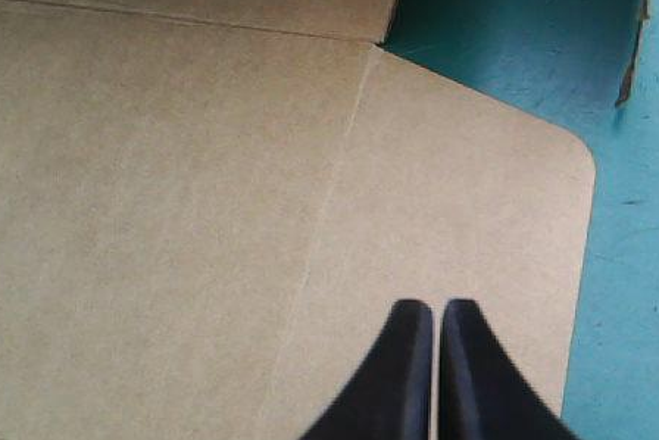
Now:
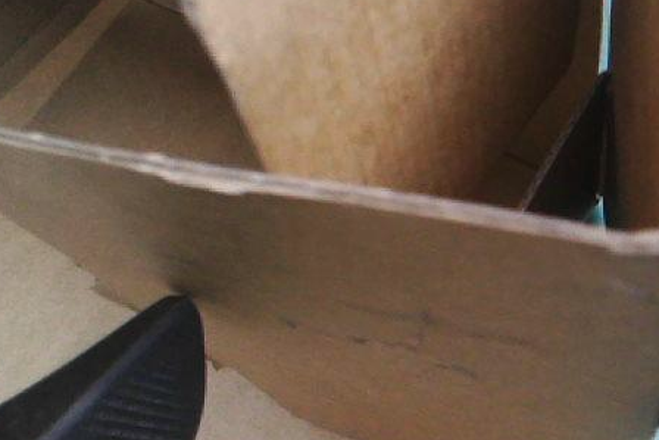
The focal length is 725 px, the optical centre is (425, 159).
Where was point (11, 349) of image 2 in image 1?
[29, 91]
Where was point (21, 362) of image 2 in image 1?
[42, 97]
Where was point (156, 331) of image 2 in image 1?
on the gripper
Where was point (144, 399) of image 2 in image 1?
on the gripper
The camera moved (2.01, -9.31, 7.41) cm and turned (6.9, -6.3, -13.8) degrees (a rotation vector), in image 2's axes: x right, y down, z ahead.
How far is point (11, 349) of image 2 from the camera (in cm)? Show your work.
In image 1: (29, 91)
Lens distortion: small
With the camera's turn undone = (29, 91) rotated by (-6.9, 6.3, 13.8) degrees = (145, 101)
Parallax in y = 101 - 349 = -248 px
Pixels from centre = 101 - 159 = -58 px
Depth = (focal length * move down - pixels from centre * move ahead) / parallax = (725 * (-9.31) - (-58) * 7.41) / (-248) = (-6749.75 - (-429.78)) / (-248) = -6319.97 / (-248) = 25.5 cm
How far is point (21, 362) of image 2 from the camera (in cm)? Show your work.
In image 1: (42, 97)
Lens distortion: small
With the camera's turn undone = (42, 97) rotated by (-6.9, 6.3, 13.8) degrees = (155, 109)
Parallax in y = 109 - 362 = -253 px
Pixels from centre = 109 - 159 = -50 px
Depth = (focal length * move down - pixels from centre * move ahead) / parallax = (725 * (-9.31) - (-50) * 7.41) / (-253) = (-6749.75 - (-370.5)) / (-253) = -6379.25 / (-253) = 25.2 cm
